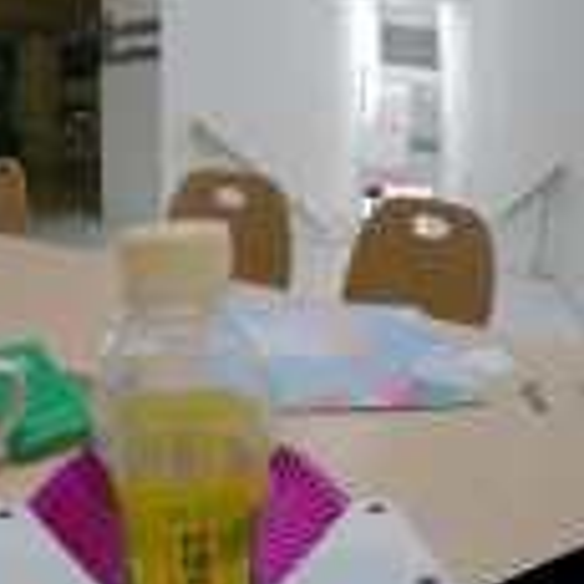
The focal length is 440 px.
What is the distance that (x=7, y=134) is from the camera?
6.576 metres

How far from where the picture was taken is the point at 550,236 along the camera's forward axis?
3322mm

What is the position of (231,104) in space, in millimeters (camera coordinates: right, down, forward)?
(-545, -1874, 4143)

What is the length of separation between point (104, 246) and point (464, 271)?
3.189 metres

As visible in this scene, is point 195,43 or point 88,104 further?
point 88,104

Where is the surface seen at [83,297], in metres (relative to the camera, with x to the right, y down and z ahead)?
(-0.301, 0.009, 0.598)

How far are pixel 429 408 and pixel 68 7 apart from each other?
743.4cm

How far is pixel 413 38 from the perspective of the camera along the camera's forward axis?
6.347m

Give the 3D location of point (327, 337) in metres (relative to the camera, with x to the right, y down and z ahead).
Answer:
(0.047, 0.058, 0.571)

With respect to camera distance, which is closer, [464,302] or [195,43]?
[464,302]

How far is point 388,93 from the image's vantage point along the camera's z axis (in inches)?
268.19

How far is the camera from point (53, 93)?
6520 mm

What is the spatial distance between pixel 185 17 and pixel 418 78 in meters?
4.641

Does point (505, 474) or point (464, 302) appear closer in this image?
point (505, 474)

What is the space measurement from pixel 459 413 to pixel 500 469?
0.093m

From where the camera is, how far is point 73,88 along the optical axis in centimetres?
645.6

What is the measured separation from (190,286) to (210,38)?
4.261 meters

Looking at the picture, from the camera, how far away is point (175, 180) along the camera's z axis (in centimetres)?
369.4

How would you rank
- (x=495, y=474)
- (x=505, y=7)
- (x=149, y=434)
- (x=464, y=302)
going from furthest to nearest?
(x=505, y=7), (x=464, y=302), (x=495, y=474), (x=149, y=434)

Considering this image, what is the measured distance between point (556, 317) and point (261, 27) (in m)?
4.068

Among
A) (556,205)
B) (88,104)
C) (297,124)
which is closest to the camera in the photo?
(556,205)

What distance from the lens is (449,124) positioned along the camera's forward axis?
255.02 inches

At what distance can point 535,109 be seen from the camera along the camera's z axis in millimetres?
3549
